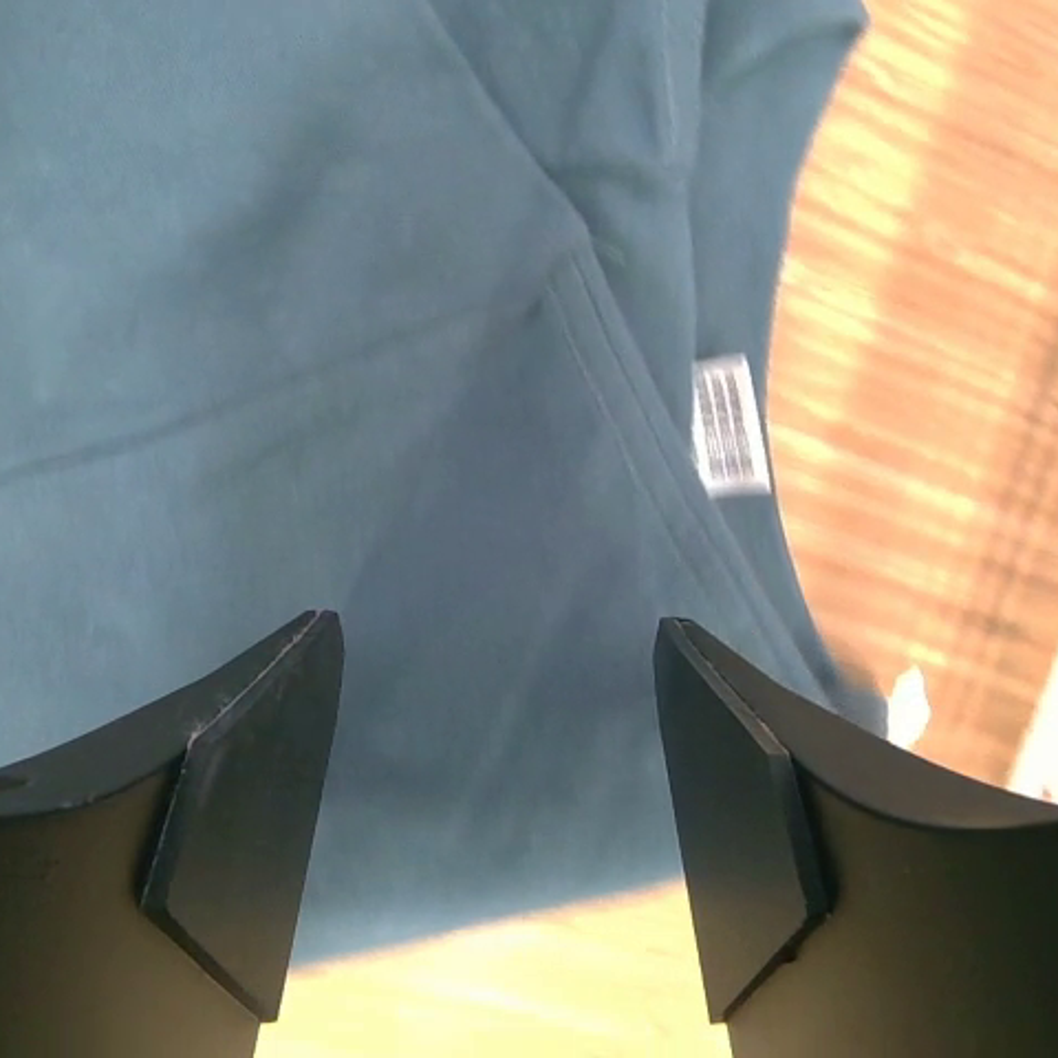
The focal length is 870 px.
### Which horizontal direction does the white care tag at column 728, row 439 take toward the cloth at column 223, row 318 in this image, right or left?
left

### Would the robot find the white care tag too wide for its fingers, which open to 3 centimetres?
nope

